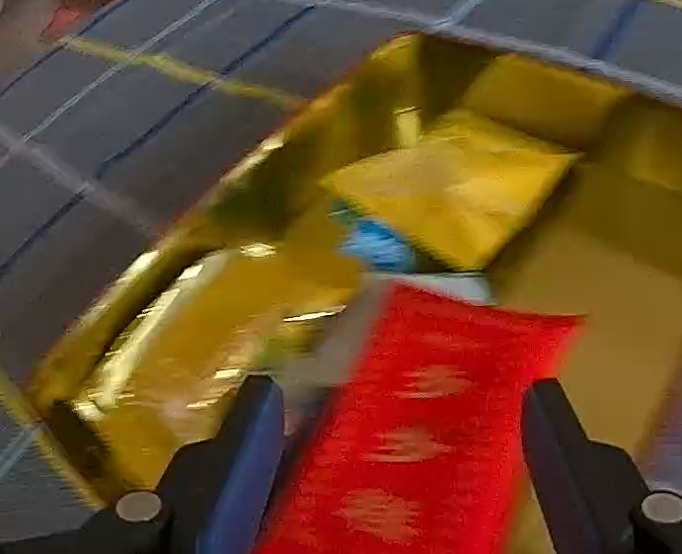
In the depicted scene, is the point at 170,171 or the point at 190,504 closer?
the point at 190,504

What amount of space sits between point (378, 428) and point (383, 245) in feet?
0.28

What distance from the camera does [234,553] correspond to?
85 millimetres

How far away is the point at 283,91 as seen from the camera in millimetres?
350

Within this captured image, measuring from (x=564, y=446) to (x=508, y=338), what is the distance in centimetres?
7.6

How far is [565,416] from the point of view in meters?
0.10

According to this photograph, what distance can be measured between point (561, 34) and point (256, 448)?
33.3cm

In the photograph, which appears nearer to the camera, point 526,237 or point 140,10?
point 526,237

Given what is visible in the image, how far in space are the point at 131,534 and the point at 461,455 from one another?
0.09 meters

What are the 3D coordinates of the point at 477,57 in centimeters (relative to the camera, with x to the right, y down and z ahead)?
(6.1, -10.0, 26.0)

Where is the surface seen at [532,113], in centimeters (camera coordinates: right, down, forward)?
(8.7, -7.5, 26.2)

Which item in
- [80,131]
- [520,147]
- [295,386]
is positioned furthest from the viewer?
[80,131]

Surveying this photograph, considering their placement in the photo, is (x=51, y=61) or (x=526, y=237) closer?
(x=526, y=237)

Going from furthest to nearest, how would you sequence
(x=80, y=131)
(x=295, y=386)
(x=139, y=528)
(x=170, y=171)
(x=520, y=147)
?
(x=80, y=131)
(x=170, y=171)
(x=520, y=147)
(x=295, y=386)
(x=139, y=528)

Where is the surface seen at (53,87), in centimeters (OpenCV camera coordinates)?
(-23.0, -14.3, 42.4)

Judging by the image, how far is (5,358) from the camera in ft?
0.86

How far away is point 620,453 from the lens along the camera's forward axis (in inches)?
3.36

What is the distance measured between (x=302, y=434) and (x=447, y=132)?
0.478 ft

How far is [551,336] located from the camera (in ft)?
0.53

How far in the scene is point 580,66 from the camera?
314 mm

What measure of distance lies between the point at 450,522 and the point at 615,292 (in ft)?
0.44

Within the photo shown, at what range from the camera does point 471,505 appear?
0.14 meters

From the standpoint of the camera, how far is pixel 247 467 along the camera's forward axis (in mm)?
95
